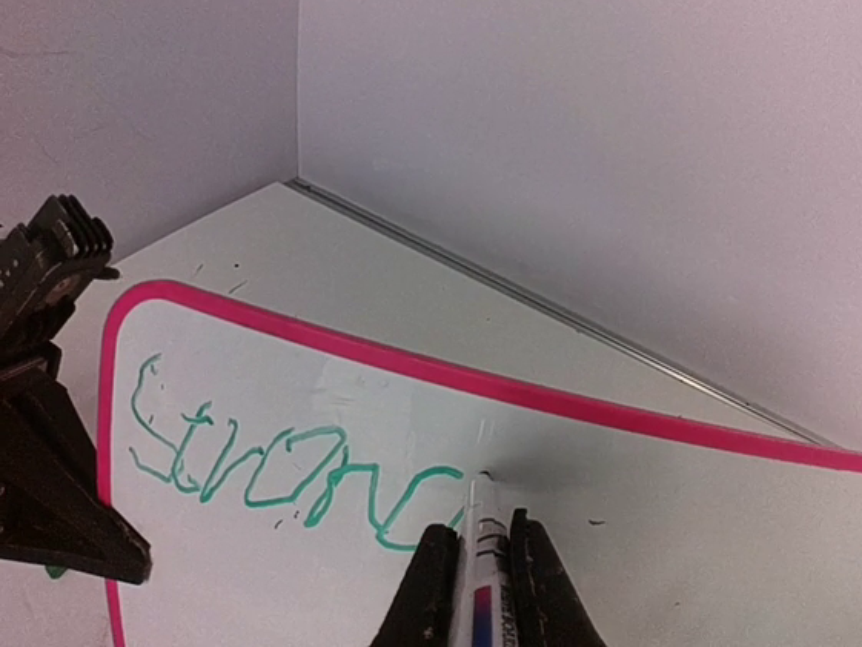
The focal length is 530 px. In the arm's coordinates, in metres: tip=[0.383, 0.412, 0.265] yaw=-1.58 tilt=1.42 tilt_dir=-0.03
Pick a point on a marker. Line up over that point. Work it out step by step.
Marker: at (484, 541)
Where the gripper would land: (492, 544)
Gap right in the image ≈ -0.003 m
Gap up in the image ≈ -0.006 m
Image right, in the arm's axes = (cos(yaw), sin(yaw)) = (cos(-1.58), sin(-1.58)) = (-0.009, -1.000)
Image up, in the arm's axes = (-sin(yaw), cos(yaw)) = (1.000, -0.009)
Move = gap right × image right + gap up × image up = -0.003 × (-0.009, -1.000) + (-0.006) × (1.000, -0.009) = (-0.006, 0.003) m
Target = tip + move = (0.383, 0.412) + (-0.006, 0.003) = (0.377, 0.415) m
Length of the move = √((-0.006)² + 0.003²) = 0.007 m
Lined up already (within 0.02 m)? 0.007 < 0.02, so yes
